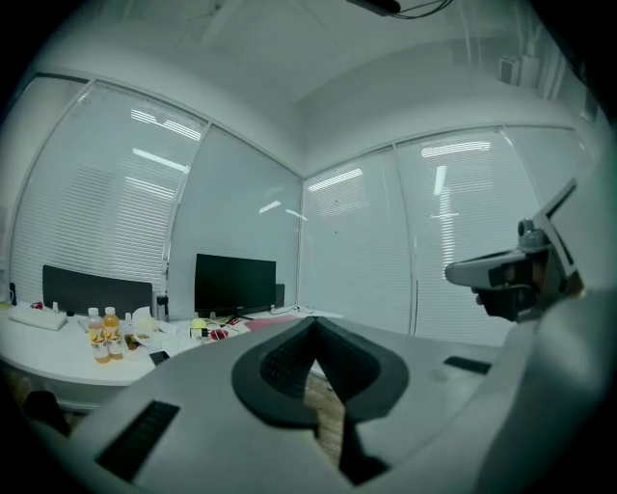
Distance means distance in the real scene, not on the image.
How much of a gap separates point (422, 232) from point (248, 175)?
64.02 inches

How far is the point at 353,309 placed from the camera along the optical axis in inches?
48.57

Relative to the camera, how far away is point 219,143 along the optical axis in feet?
3.399

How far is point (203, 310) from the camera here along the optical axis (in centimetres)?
76.8

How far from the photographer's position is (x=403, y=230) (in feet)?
3.530

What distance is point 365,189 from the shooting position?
1.329 m

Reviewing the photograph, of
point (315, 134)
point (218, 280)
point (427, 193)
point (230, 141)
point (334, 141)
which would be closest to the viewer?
point (218, 280)

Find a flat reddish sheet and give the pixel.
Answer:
(267, 323)

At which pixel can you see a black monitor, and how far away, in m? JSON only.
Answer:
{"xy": [234, 283], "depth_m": 0.953}

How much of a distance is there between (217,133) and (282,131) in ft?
3.126

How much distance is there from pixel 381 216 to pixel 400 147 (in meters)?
0.771

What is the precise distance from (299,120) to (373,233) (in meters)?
2.209

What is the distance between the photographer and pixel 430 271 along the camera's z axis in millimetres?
910

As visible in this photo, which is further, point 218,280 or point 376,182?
point 376,182

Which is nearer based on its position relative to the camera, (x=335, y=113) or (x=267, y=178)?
(x=267, y=178)

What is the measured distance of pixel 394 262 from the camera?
3.557 ft

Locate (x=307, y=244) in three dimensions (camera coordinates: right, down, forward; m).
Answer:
(-0.031, -0.019, 1.686)

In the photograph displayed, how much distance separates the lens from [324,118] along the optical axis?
1.859 meters

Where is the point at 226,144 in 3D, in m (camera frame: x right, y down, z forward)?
(-0.783, -0.957, 1.089)
